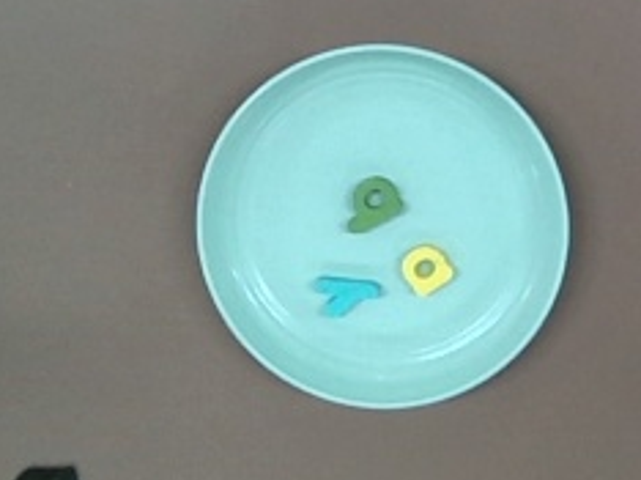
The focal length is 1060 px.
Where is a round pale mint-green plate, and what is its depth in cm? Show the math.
Position in the image: (415, 119)
Edges: (198, 226), (568, 226)
Apparent span = 568 - 198 = 370 px
True span ~ 19.8 cm
Distance from the camera = focal length * true span / apparent span = 1060 * 19.8 / 370 = 56.7 cm
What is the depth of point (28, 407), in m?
0.61
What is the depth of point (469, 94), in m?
0.57
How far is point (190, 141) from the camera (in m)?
0.59
